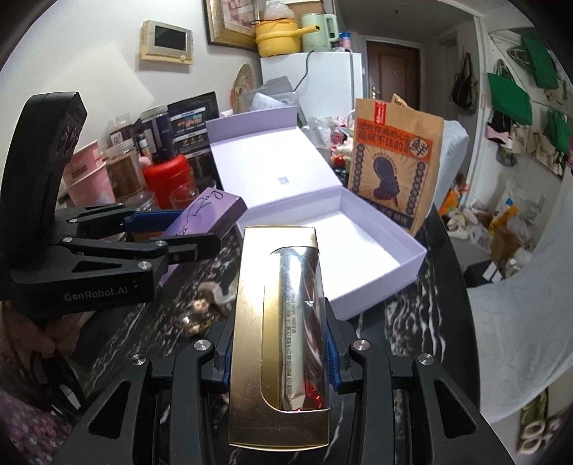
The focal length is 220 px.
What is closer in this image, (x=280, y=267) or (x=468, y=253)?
(x=280, y=267)

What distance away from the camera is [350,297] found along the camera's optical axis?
0.768ft

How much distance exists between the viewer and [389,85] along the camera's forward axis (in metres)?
2.621

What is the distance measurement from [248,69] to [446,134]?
0.722m

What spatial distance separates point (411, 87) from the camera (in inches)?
97.39

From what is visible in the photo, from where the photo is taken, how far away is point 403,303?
26.8cm

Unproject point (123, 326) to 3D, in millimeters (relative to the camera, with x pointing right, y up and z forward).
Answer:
(-255, -131, 269)

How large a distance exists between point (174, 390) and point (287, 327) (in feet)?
0.161

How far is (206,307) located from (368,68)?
4054 mm

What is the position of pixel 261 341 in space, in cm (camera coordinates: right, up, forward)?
(-0.8, -3.8, 8.0)

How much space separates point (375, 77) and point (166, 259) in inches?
160.04

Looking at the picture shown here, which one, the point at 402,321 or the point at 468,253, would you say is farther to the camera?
the point at 468,253

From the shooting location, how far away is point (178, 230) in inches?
6.41

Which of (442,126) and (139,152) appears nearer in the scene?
(442,126)

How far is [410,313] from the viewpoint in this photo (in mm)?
254

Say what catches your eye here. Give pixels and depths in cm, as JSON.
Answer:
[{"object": "gold carton", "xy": [251, 322], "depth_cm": 8.4}, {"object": "brown bag", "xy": [392, 168], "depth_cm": 32.4}]

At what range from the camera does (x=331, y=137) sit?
547 mm

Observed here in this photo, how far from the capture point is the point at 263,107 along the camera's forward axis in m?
0.588
